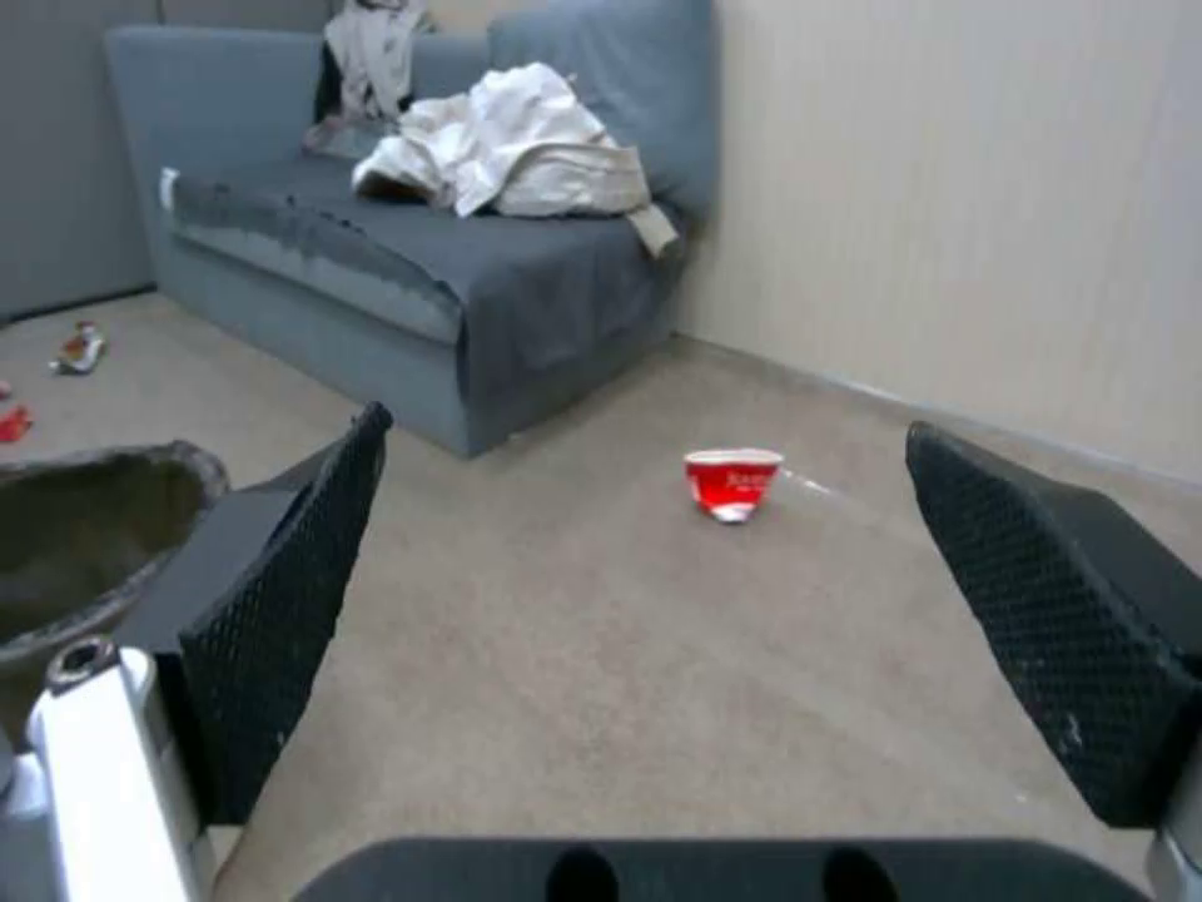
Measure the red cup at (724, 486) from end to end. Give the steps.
True size: about 12.5 cm
Edge pixels: (691, 486), (769, 486)
Size in pixels = 769 - 691 = 78 px
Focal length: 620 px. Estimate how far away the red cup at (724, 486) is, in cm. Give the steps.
Distance from the camera = focal length * true size / size in pixels = 620 * 12.5 / 78 = 99.4 cm
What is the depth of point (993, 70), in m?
1.138
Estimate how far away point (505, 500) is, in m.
1.035
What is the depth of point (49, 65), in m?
1.592
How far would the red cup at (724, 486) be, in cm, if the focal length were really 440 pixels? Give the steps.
Distance from the camera = focal length * true size / size in pixels = 440 * 12.5 / 78 = 70.5 cm
